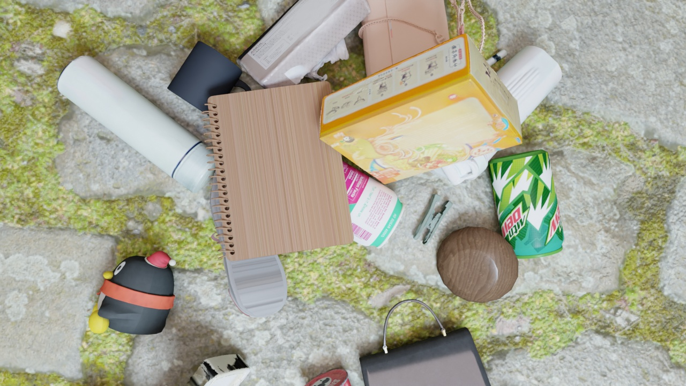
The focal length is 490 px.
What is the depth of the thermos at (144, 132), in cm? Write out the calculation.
Opposite edges: (64, 68), (210, 179)
True size across the view ≈ 25.2 cm
Size in pixels = √((210 − 64)² + (179 − 68)²) = 183 px
Depth = focal length × true size ÷ size in pixels = 490 × 25.2 ÷ 183 = 67.5 cm
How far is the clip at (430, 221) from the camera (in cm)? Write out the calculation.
Opposite edges: (439, 195), (416, 239)
True size across the view ≈ 7.4 cm
Size in pixels = √((439 − 416)² + (239 − 195)²) = 50 px
Depth = focal length × true size ÷ size in pixels = 490 × 7.4 ÷ 50 = 72.5 cm
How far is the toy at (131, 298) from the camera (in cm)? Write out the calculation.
Opposite edges: (94, 304), (173, 304)
True size across the view ≈ 10.7 cm
Size in pixels = 173 − 94 = 79 px
Depth = focal length × true size ÷ size in pixels = 490 × 10.7 ÷ 79 = 66.4 cm
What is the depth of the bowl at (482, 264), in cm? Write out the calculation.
Opposite edges: (436, 264), (518, 264)
True size across the view ≈ 11.7 cm
Size in pixels = 518 − 436 = 82 px
Depth = focal length × true size ÷ size in pixels = 490 × 11.7 ÷ 82 = 69.9 cm
